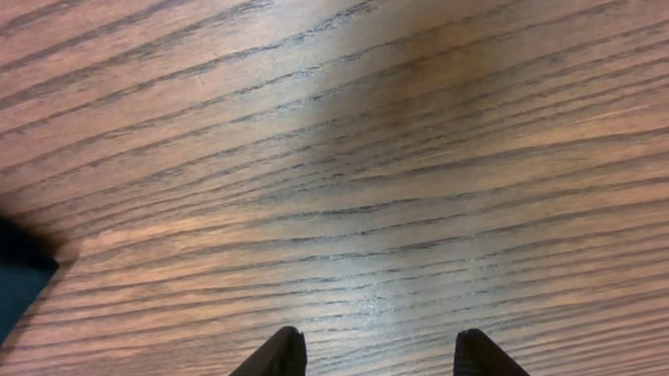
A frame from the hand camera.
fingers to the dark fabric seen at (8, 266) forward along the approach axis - 55 mm
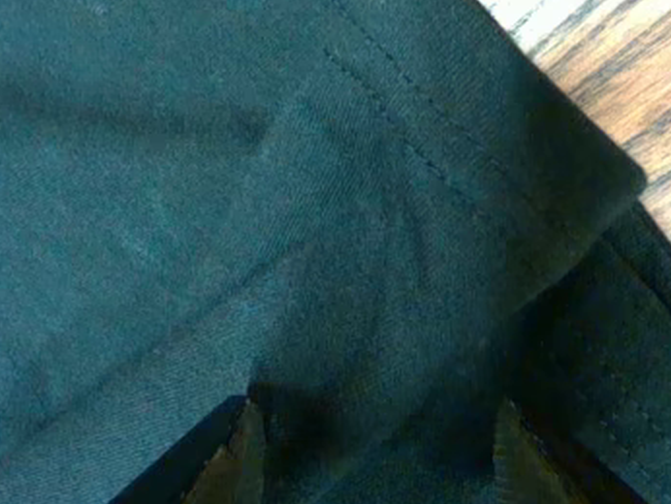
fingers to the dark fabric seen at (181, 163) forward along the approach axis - 44 mm
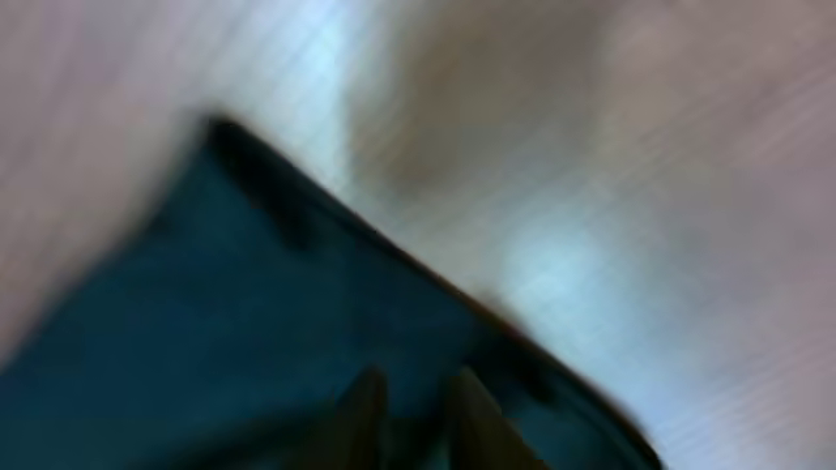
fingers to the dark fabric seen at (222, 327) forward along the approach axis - 80 mm
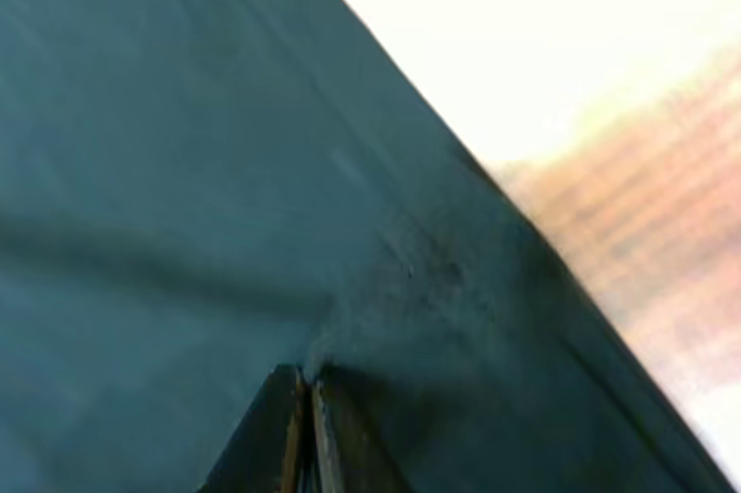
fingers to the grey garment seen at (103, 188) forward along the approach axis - 79 mm
